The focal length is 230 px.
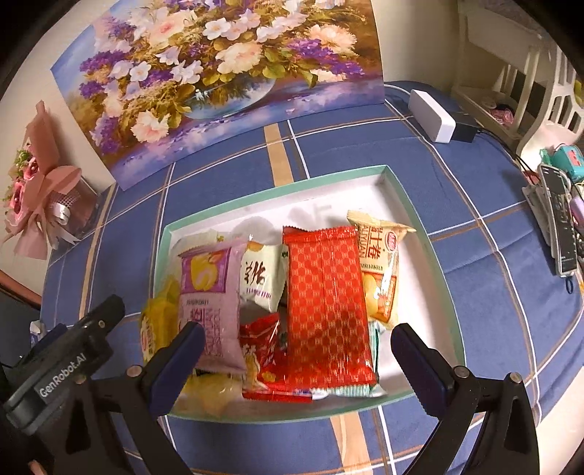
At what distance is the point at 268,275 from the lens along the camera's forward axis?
0.616 ft

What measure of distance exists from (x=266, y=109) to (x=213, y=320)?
355 millimetres

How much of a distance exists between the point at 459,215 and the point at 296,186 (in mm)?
203

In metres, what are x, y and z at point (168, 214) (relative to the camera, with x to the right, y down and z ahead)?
(-0.202, -0.068, 0.310)

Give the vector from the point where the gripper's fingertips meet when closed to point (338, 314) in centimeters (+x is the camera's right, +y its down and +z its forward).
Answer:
(2.8, 0.2, 1.7)

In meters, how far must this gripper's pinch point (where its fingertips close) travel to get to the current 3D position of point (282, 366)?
0.055

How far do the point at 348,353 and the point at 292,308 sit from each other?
0.160 ft

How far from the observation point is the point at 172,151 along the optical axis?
35.4 cm

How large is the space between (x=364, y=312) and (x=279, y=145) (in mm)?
286

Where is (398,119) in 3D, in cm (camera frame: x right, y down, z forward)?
(17.9, -24.0, 30.6)

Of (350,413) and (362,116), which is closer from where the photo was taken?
(350,413)

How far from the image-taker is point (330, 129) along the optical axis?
0.317 meters

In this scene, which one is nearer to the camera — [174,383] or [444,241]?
[174,383]

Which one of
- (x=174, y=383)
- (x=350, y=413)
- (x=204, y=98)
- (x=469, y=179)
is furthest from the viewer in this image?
(x=204, y=98)

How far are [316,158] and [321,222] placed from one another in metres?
0.110

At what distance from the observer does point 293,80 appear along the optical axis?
29.1cm

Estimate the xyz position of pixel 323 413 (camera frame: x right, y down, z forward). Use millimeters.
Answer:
(23, 127, 150)

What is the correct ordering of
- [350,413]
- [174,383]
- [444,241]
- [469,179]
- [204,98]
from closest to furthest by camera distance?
[174,383] → [350,413] → [444,241] → [469,179] → [204,98]

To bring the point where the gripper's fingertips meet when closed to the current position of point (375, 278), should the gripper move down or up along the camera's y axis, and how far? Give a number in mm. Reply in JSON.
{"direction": "up", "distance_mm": 20}

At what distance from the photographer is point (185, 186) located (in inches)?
12.92

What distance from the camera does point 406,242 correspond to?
21.4 centimetres

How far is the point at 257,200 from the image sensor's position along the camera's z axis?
9.97 inches

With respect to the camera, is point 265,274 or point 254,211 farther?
point 254,211

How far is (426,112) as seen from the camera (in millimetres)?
262

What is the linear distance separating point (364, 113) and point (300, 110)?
0.115 m

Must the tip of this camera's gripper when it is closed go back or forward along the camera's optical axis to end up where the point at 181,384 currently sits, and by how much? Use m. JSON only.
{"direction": "back", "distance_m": 0.054}

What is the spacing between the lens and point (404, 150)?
272 mm
